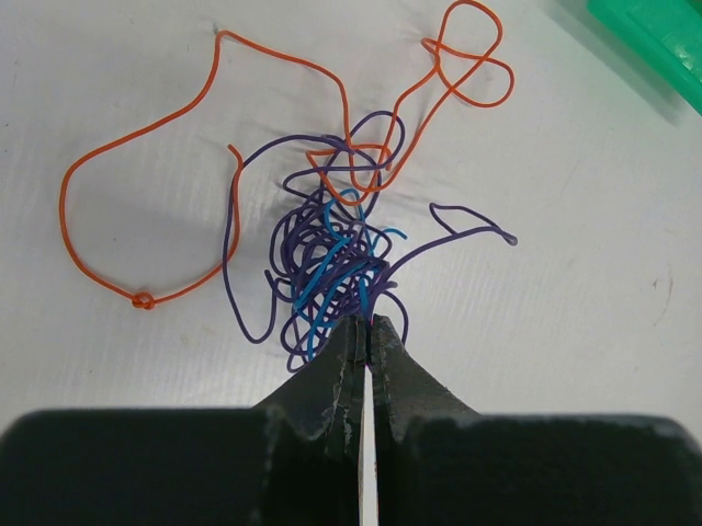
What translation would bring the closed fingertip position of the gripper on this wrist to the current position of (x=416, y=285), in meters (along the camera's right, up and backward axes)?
(0.029, 0.008, -0.103)

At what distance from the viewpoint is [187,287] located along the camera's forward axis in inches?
8.51

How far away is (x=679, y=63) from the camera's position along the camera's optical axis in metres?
0.241

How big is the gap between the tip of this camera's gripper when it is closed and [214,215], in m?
0.102

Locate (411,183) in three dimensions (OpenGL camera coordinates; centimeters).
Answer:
(3.1, 4.0, -24.2)

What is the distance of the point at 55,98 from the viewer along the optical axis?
18.9 cm

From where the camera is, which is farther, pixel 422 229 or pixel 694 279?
pixel 694 279

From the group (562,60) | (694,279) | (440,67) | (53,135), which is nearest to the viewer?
(53,135)

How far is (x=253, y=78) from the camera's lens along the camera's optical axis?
21.0 centimetres

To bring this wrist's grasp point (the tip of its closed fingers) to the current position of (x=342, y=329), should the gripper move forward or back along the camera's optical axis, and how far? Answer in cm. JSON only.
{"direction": "back", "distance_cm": 2.2}

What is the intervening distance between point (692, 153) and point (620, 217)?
0.072 metres

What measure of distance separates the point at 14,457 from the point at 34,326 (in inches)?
7.81

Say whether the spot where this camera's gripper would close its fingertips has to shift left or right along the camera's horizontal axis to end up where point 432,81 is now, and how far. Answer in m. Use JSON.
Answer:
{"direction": "right", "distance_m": 0.035}

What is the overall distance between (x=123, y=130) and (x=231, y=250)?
65 millimetres

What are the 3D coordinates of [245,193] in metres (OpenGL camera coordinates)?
(-0.047, 0.031, -0.217)

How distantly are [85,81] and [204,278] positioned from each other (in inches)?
3.60

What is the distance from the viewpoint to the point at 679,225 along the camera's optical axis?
307 millimetres

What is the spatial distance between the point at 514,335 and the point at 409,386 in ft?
0.691

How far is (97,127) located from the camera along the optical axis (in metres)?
0.195

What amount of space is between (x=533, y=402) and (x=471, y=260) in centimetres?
10.7

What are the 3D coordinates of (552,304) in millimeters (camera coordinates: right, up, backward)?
(123, -25, -283)

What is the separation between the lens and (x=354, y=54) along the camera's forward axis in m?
0.222

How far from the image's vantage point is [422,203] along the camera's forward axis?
0.245m

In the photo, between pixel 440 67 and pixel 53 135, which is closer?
pixel 53 135

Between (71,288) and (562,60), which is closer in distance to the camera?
(71,288)

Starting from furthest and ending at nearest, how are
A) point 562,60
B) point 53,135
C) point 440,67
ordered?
point 562,60, point 440,67, point 53,135

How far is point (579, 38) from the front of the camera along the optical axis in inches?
10.16
